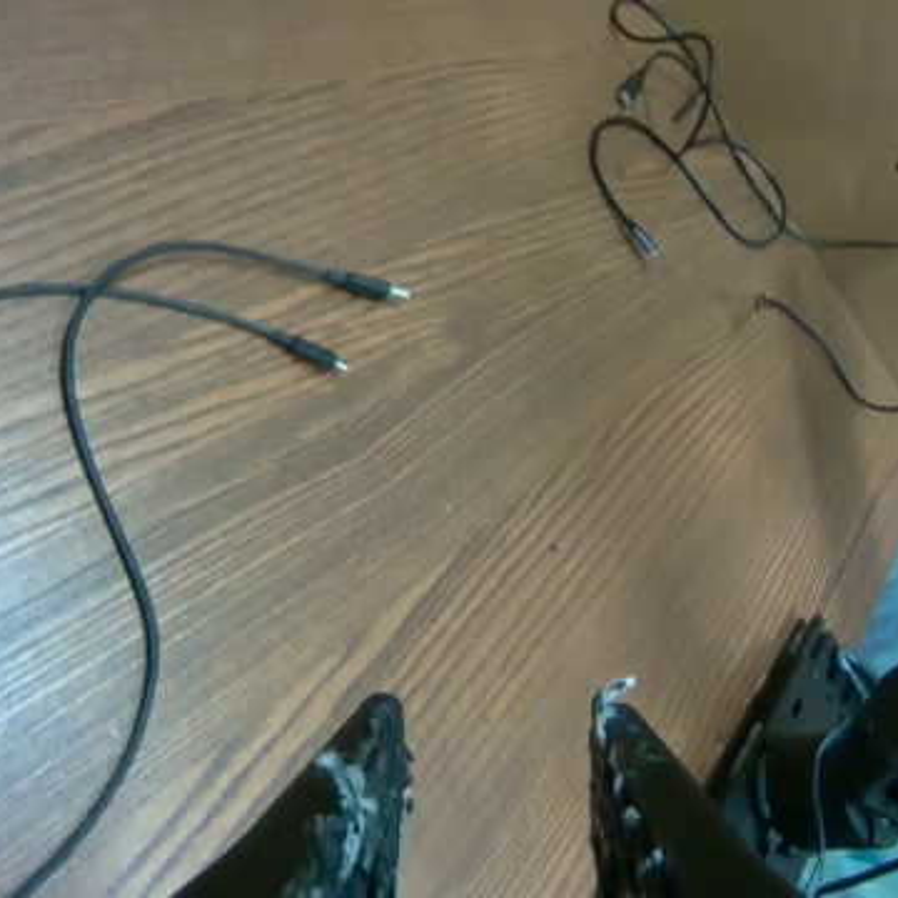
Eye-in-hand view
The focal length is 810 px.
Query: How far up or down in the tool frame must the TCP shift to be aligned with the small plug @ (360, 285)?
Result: down 4.6 cm
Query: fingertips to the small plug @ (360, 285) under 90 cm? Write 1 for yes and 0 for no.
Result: 1
